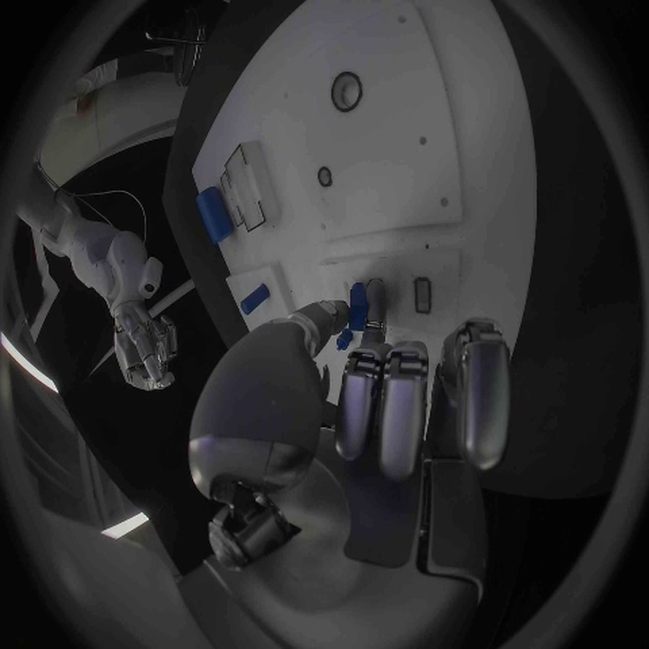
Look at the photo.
The depth of point column 298, row 169 exceeds that of point column 461, row 199 by 4.7 cm.
Point column 300, row 260 is at a depth of 18.3 cm.
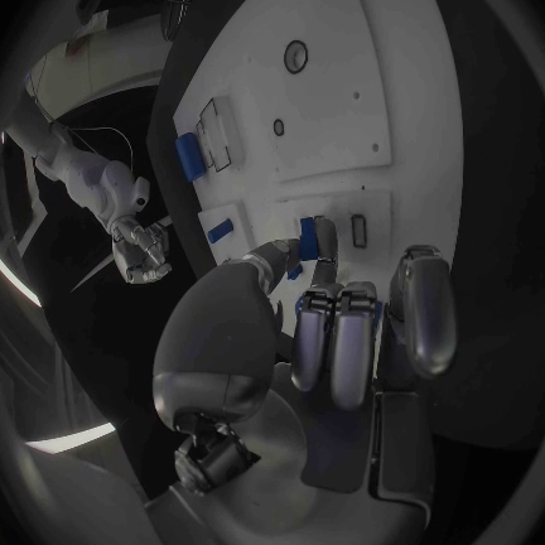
The depth of point column 309, row 184 exceeds that of point column 317, row 135 by 3.4 cm.
Point column 194, row 212 is at a depth of 37.1 cm.
